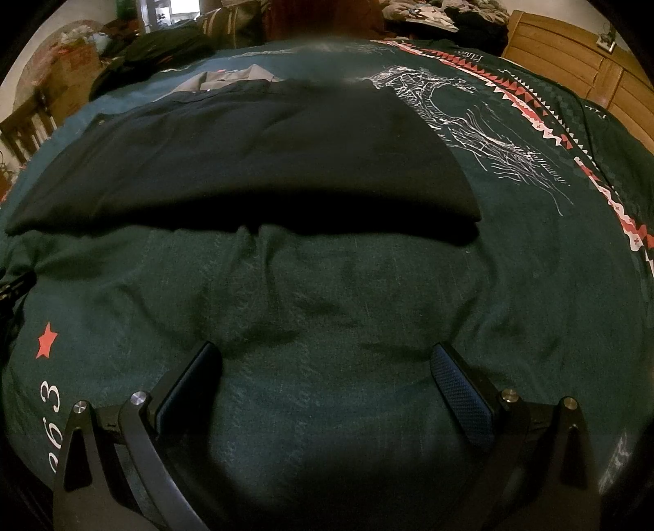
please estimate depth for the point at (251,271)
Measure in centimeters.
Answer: 10.8 centimeters
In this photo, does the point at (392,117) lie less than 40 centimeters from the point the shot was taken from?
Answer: yes
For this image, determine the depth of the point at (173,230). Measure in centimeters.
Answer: 12.3 centimeters
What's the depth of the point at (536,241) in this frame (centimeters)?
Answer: 12.2 centimeters
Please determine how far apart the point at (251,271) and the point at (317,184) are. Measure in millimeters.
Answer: 49 millimeters
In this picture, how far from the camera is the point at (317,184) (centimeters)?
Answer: 11.1 centimeters
